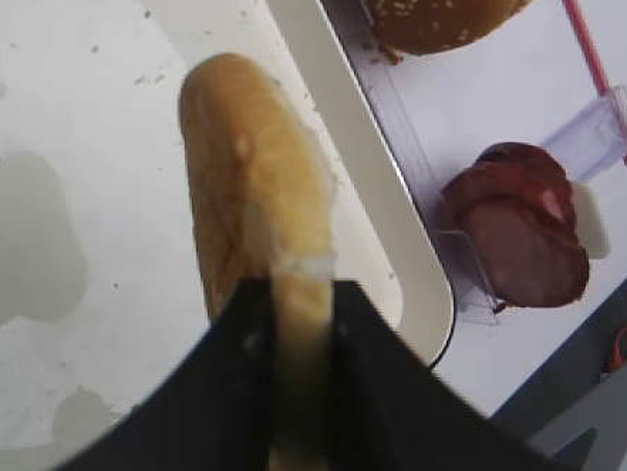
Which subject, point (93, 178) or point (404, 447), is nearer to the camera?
point (404, 447)

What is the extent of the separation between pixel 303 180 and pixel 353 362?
0.101 ft

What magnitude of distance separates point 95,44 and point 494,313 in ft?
0.685

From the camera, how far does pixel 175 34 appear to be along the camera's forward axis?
26.8 cm

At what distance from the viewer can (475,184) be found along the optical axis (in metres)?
0.304

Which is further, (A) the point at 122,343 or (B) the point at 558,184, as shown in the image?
(B) the point at 558,184

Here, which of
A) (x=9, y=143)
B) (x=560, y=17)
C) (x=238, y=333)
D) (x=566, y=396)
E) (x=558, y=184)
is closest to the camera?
(x=238, y=333)

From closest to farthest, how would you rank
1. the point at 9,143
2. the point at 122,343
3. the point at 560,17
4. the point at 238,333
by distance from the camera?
the point at 238,333, the point at 9,143, the point at 122,343, the point at 560,17

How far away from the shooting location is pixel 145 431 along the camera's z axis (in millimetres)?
74

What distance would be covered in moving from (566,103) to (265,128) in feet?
1.061

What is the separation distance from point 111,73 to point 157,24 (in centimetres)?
2.7

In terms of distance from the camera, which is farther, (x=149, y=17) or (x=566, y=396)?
(x=566, y=396)

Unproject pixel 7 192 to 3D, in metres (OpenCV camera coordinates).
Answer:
(-0.105, -0.015, 0.237)

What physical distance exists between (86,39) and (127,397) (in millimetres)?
133

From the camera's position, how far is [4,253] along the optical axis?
0.237m

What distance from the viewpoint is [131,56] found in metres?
0.259

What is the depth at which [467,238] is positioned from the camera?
31.0cm

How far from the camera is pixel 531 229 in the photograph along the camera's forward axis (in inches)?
11.05

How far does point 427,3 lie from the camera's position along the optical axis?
25.9cm

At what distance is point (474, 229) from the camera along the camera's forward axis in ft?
1.001

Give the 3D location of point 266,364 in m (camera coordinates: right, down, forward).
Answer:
(-0.007, 0.018, 0.101)

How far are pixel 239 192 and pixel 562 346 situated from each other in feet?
1.078

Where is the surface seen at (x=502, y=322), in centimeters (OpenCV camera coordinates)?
(9.7, 4.4, 36.8)
